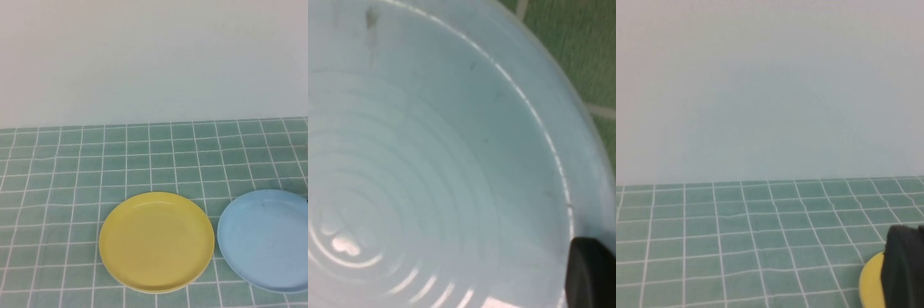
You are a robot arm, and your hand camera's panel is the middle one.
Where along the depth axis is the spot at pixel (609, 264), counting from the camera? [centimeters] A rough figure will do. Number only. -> 10
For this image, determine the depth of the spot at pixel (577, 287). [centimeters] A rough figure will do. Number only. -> 10
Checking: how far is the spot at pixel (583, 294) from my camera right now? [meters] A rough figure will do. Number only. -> 0.10
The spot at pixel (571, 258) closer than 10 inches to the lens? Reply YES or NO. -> YES
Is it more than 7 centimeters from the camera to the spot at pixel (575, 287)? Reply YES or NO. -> YES
